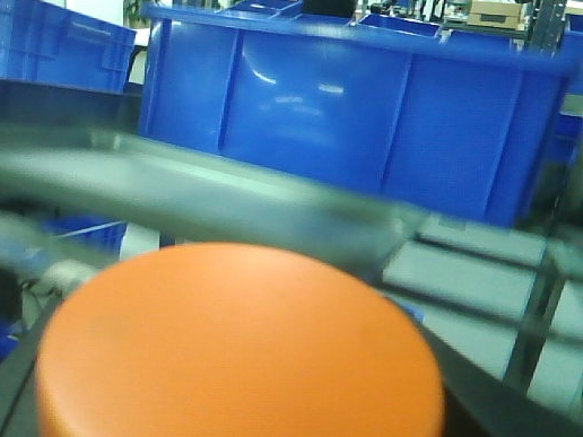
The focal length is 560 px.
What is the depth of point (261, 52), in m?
0.628
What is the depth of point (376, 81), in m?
0.581
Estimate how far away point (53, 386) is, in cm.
6.5
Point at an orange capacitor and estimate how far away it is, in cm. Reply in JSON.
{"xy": [238, 359], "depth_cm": 7.0}
